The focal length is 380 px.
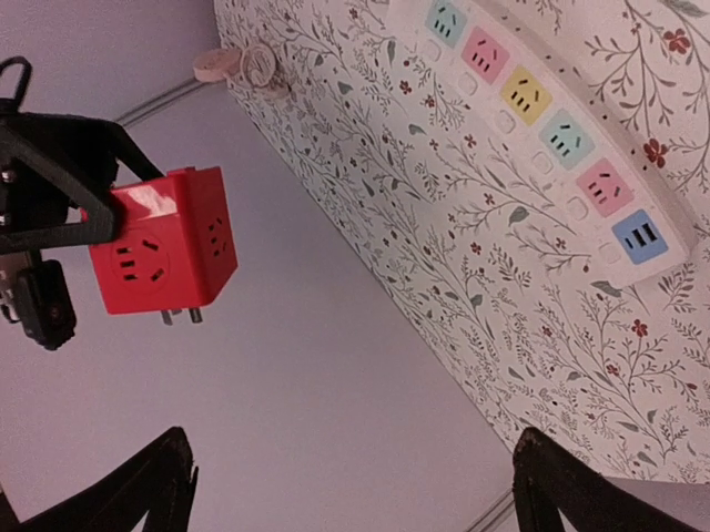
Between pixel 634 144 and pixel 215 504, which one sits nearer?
pixel 634 144

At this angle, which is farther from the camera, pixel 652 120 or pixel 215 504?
pixel 215 504

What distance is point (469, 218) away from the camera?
1.333 ft

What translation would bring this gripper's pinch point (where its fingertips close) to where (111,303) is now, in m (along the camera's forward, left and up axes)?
(0.062, 0.114, 0.032)

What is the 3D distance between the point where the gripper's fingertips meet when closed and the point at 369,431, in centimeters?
60.5

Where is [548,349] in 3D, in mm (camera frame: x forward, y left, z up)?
(400, -233, -106)

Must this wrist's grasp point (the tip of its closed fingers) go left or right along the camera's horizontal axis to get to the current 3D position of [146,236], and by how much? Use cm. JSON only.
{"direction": "left", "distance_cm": 8.8}

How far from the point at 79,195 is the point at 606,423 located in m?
0.54

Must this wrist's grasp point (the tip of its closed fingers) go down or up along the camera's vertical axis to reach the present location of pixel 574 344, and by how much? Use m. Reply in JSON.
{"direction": "down", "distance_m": 0.038}

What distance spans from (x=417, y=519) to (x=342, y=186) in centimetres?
62.5

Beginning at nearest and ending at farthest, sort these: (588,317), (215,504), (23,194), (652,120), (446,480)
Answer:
(23,194) → (652,120) → (588,317) → (215,504) → (446,480)

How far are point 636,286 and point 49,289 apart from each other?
43.2 cm

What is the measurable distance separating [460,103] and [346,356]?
500 mm

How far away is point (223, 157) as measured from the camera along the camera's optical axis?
2.643ft

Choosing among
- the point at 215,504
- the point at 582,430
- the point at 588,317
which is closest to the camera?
the point at 588,317

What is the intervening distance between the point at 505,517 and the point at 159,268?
74.2cm

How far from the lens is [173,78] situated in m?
0.81

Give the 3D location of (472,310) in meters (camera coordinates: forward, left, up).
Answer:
(0.506, -0.167, -0.070)

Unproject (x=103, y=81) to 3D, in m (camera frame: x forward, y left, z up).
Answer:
(0.673, 0.569, 0.410)

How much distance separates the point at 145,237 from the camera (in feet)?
0.48

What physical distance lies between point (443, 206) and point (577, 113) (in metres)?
0.24

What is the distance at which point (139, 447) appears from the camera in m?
0.57

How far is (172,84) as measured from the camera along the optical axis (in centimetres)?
82.6

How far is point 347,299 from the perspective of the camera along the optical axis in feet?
2.38

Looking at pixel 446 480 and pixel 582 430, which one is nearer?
pixel 582 430

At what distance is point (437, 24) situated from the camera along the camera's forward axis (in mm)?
249

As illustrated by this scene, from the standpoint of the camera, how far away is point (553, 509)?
2.94 inches
